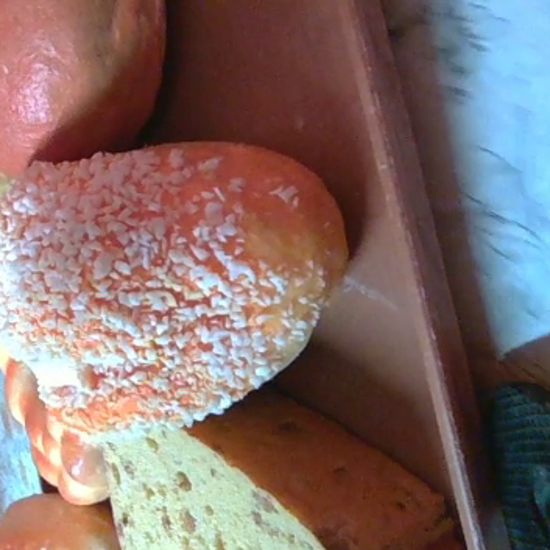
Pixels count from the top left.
Query: If you widened the canvas to add room next to the round brown bun seen at (39, 14) on the side away from the bread slice seen at (265, 494), which edge would you extend, right or left? Return JSON.
Result: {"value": "left"}
Query: If the image is split into two equal columns numbered 0 and 1 from the right, which holds the round brown bun seen at (39, 14), column 0 or column 1? Return JSON.
Result: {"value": "column 1"}
